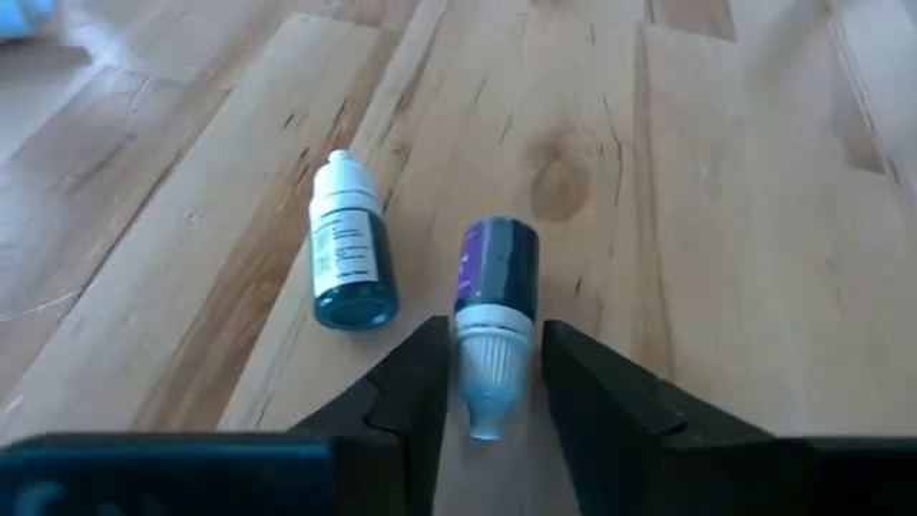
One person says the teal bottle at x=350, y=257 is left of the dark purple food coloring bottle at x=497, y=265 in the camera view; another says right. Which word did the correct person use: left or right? left
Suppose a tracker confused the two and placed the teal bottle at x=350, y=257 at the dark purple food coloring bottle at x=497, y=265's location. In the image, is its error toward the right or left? right
